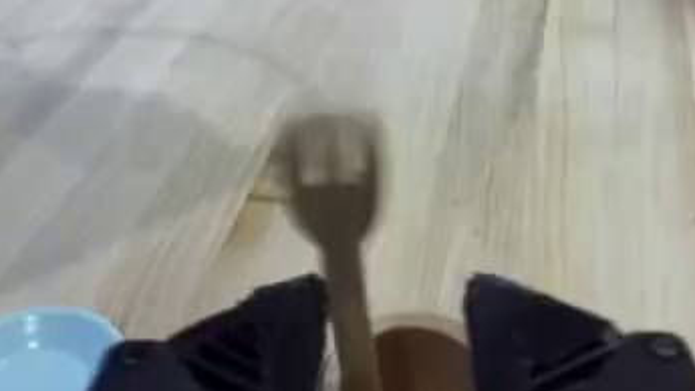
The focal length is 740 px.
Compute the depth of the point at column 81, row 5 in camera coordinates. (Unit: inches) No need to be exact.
21 in
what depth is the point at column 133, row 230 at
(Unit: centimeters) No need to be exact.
36 cm
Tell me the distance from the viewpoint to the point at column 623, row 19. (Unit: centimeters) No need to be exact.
50 cm
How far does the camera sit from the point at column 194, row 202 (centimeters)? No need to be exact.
38 cm
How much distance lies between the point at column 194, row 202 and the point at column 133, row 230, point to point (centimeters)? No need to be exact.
3 cm
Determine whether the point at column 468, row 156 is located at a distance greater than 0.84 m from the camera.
Nope
